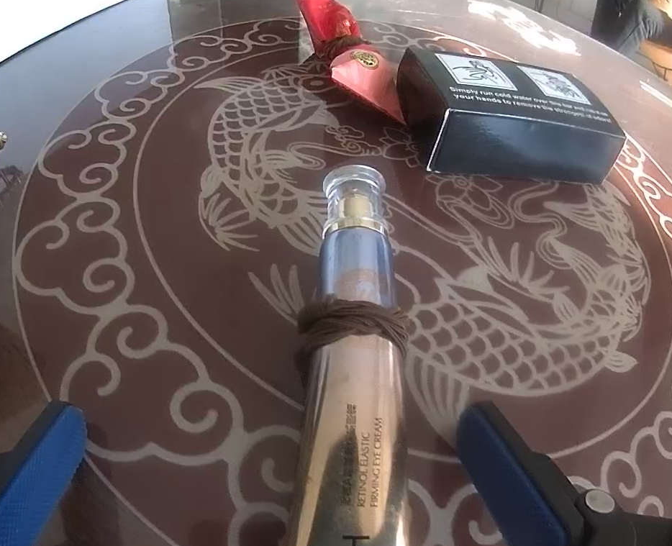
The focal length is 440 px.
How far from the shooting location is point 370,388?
10.5cm

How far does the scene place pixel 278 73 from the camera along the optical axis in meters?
0.225

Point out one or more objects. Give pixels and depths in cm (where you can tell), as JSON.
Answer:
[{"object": "red packet", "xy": [343, 52], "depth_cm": 20.0}, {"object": "patterned round table", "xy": [116, 188], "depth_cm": 16.0}, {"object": "black box", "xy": [519, 124], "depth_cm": 16.5}, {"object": "brown hair tie", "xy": [350, 329]}, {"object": "gold eye-cream tube", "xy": [350, 433], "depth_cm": 9.9}]

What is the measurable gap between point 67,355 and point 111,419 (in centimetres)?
2.7

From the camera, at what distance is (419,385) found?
0.126 m

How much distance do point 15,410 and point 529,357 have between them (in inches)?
6.44

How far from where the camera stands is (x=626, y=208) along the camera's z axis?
0.194m

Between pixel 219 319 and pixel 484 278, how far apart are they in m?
0.093

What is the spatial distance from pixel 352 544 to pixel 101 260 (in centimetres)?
12.0

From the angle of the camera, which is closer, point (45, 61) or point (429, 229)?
point (429, 229)

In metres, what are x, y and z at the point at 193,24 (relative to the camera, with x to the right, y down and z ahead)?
(-0.094, -0.178, 0.266)

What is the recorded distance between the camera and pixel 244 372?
12.2 cm

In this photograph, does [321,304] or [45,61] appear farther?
[45,61]

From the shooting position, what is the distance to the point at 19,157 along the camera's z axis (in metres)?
0.168

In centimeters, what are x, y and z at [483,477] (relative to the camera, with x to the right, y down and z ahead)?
(3.8, 4.9, 9.6)

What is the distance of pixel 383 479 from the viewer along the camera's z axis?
0.095m

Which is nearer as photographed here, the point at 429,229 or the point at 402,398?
the point at 402,398

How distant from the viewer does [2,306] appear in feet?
0.399
